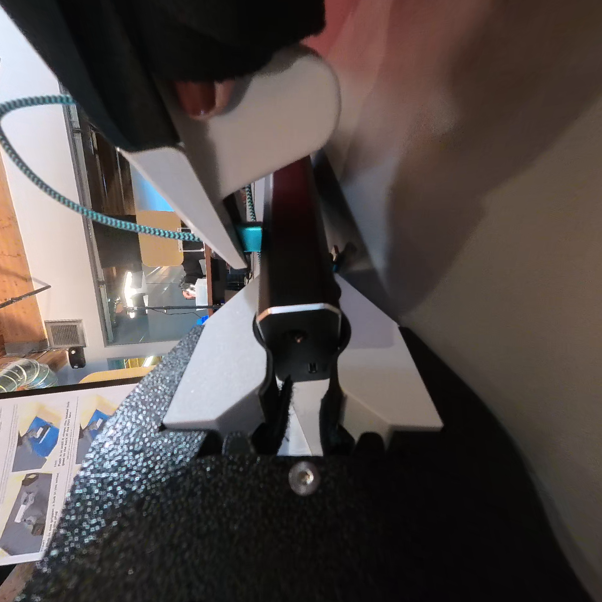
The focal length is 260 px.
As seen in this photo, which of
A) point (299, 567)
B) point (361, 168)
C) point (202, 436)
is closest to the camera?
point (299, 567)

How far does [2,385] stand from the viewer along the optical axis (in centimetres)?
229.1

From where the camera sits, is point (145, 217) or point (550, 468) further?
point (145, 217)

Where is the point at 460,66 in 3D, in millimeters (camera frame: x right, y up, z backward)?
(46, 68, -74)

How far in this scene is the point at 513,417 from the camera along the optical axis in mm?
64

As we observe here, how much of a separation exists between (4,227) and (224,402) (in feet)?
14.955

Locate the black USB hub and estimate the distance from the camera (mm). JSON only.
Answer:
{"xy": [299, 341], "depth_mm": 86}

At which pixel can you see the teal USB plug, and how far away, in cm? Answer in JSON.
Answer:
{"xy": [251, 238], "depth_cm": 11.5}

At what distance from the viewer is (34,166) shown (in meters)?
2.953

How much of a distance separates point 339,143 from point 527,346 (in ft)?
0.462

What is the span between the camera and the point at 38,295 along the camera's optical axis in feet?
10.853

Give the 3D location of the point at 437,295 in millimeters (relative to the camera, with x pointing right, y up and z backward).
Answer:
(45, 2, -85)

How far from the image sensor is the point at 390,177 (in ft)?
0.349

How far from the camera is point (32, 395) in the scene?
0.537 metres

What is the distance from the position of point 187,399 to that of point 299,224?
0.236 ft

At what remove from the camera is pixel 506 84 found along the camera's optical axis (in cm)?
6.3

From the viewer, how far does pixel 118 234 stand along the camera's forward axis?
1.465 m

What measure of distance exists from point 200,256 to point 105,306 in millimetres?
2801

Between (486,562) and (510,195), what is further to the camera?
(510,195)
